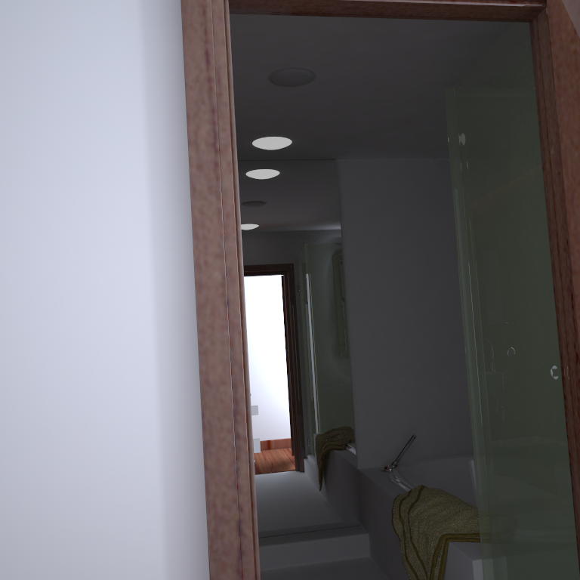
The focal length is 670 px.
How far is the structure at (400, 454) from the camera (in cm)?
385.7
